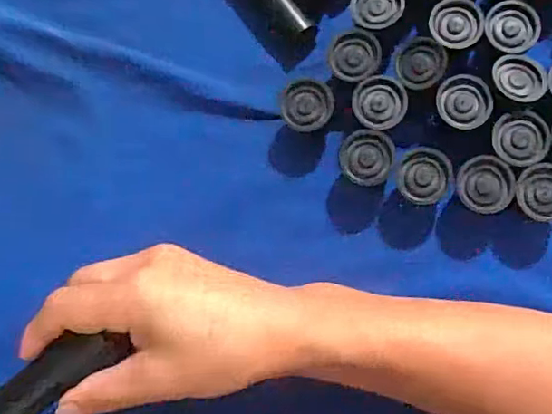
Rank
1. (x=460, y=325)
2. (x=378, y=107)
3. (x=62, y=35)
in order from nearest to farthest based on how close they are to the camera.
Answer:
(x=460, y=325) → (x=378, y=107) → (x=62, y=35)

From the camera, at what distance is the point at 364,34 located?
345 mm

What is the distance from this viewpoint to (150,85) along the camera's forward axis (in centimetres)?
40.9

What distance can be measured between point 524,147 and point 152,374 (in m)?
0.24

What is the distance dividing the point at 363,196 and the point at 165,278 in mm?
140

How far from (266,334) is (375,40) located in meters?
0.19

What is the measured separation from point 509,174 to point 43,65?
33.0 cm

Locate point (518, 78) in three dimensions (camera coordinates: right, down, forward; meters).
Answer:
(0.153, -0.081, 0.319)

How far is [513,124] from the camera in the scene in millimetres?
318

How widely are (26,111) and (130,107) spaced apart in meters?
0.07

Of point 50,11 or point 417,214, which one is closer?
point 417,214

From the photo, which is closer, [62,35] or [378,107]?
[378,107]

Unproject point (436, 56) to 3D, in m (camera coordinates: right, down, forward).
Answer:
(0.103, -0.096, 0.330)

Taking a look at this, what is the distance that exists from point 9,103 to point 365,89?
259 mm

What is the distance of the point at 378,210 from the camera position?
363 millimetres

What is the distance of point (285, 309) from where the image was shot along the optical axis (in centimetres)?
30.2

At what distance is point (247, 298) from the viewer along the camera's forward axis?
303 mm

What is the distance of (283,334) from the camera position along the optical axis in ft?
0.98

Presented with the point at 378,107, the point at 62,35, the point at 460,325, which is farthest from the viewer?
the point at 62,35

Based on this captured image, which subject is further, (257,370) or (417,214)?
(417,214)

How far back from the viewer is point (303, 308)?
304 mm

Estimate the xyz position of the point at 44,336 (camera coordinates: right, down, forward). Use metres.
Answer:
(-0.113, 0.064, 0.310)

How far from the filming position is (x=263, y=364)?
30.0 cm
